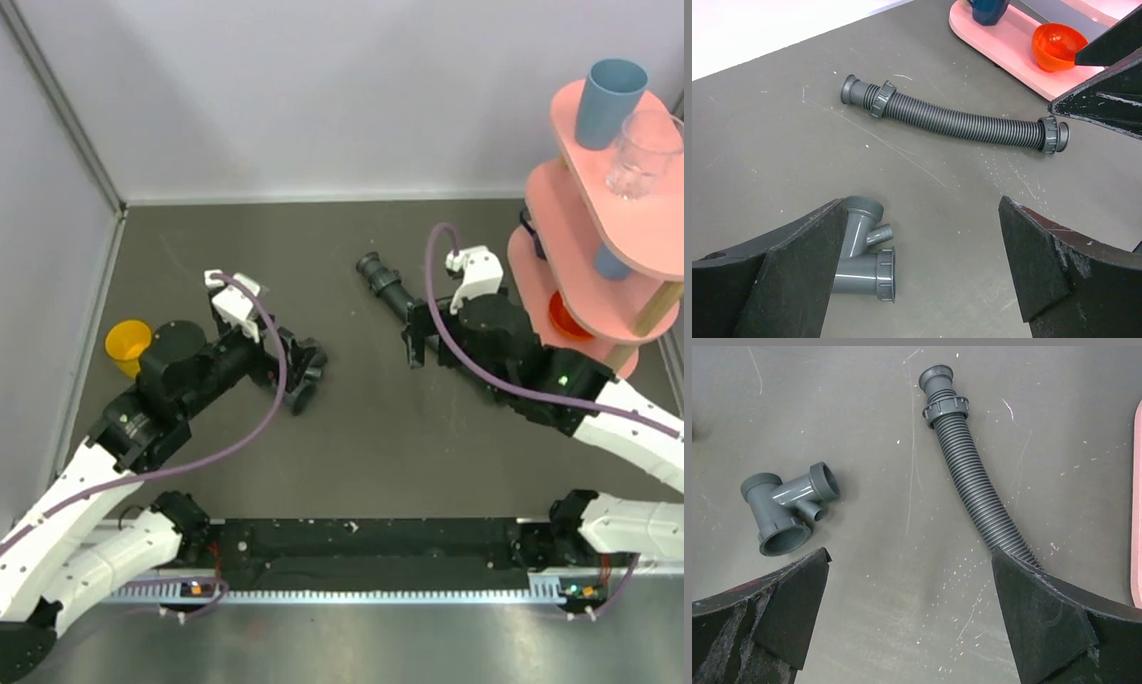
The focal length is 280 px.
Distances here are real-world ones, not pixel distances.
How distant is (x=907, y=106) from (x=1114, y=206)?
39.9cm

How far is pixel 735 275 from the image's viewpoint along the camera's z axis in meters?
0.063

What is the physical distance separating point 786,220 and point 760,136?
16.4cm

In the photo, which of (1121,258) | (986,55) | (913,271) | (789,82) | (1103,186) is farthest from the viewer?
(986,55)

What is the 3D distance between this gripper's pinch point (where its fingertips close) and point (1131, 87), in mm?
162

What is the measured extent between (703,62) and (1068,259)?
66.2 cm

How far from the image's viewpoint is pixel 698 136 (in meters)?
0.454

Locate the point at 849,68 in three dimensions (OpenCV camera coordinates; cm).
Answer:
(-14.5, -20.7, 56.1)

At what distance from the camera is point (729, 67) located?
530 millimetres

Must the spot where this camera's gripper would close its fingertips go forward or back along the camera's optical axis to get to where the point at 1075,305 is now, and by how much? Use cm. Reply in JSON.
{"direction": "back", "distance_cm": 7.5}

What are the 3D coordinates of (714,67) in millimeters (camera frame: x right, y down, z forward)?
(-394, -194, 520)

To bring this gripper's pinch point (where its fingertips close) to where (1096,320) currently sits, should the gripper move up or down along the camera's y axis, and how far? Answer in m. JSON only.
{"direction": "down", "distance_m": 0.018}

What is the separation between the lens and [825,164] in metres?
0.454

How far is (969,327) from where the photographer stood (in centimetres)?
36.4

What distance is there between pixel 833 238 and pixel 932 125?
14.66 inches

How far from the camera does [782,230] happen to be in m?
0.100

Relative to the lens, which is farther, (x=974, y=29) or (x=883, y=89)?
(x=974, y=29)

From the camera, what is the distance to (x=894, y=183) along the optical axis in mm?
451

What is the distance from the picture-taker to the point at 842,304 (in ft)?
1.185

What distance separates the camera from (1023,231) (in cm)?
11.2

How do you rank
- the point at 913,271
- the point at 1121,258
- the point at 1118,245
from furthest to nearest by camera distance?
the point at 1118,245 > the point at 913,271 > the point at 1121,258

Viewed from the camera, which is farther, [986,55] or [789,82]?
[986,55]

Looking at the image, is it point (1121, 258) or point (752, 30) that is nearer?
point (1121, 258)

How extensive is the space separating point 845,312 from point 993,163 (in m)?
0.328

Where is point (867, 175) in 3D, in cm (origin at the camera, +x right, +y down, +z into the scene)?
(-8.7, 1.0, 45.3)

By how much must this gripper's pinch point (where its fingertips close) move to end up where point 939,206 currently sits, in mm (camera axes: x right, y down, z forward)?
(29, 39, 291)

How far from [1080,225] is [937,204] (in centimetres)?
23.9
